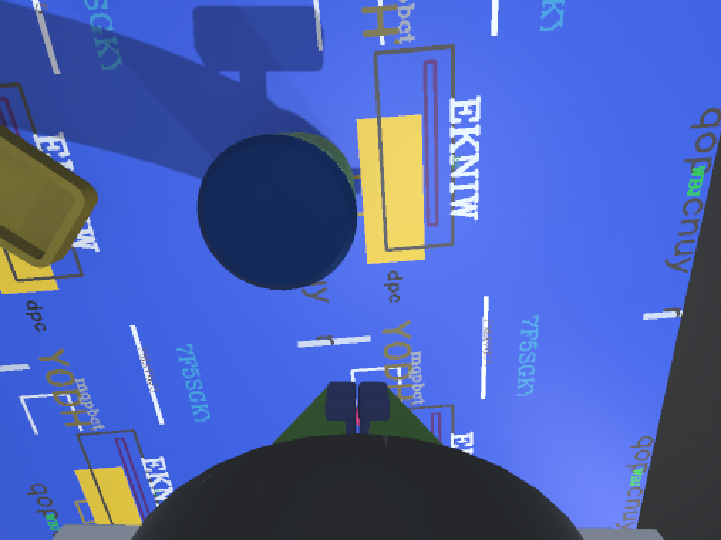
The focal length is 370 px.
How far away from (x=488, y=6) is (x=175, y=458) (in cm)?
45.1

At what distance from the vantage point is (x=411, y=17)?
0.231 m

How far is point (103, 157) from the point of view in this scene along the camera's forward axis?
256 mm

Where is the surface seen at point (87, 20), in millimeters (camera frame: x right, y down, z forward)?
(-176, -162, 225)

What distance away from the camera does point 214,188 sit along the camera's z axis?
6.29 inches

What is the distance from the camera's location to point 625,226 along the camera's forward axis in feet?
0.948

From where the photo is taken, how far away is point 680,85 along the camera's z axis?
25.3 cm

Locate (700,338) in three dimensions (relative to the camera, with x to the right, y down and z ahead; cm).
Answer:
(107.7, 21.1, 121.4)

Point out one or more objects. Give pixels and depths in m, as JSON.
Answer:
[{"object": "can", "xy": [279, 209], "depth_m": 0.164}, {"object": "tray", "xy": [2, 186], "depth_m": 0.258}]

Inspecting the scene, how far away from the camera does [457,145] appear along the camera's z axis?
26.2 centimetres

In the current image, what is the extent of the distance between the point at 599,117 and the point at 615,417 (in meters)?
0.271

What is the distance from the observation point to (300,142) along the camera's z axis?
6.16 inches

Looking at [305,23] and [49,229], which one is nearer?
[305,23]

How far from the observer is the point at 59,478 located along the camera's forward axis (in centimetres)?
36.1

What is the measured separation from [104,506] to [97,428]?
0.097m

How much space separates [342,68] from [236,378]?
0.865 ft
